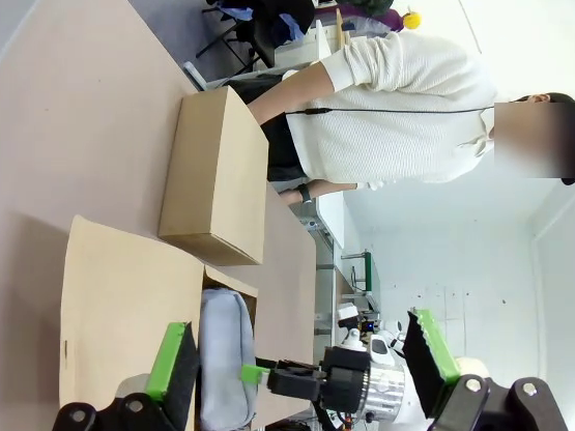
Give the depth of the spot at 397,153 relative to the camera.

about 97.8 cm

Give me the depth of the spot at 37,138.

about 36.0 cm

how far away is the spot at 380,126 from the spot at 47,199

about 80.0 cm

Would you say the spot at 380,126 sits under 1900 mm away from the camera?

yes

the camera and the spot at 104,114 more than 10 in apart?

yes

